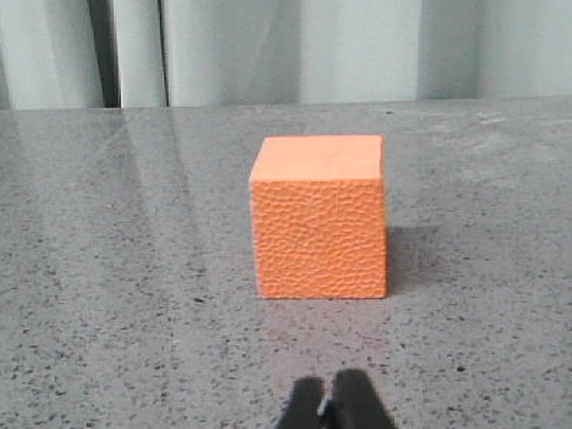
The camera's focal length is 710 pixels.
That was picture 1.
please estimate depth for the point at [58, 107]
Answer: 26.7 in
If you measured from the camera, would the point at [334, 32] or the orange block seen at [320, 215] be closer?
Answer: The orange block seen at [320, 215]
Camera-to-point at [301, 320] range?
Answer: 12.4 in
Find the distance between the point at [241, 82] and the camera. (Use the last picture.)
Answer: 26.2 in
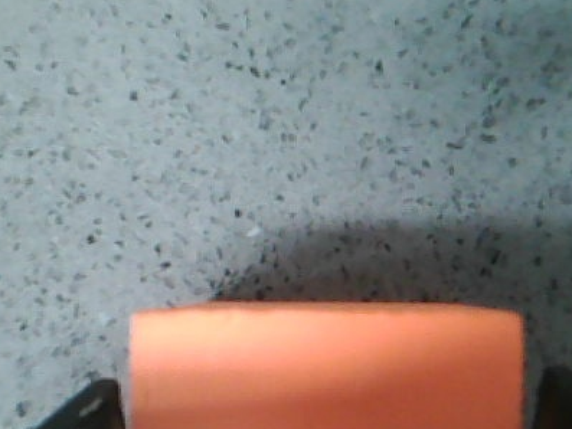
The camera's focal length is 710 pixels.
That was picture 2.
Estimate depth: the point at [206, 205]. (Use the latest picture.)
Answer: 6.9 in
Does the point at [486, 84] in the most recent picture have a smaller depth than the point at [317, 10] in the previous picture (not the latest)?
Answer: Yes
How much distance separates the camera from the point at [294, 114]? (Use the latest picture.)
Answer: 6.9 in
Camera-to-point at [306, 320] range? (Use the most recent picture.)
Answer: 4.3 in
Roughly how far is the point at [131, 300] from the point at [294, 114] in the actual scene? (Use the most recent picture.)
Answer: 2.4 in
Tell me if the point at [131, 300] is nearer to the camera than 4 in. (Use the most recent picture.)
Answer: No
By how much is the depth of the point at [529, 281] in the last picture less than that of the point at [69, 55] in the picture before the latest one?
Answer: 19.3 in
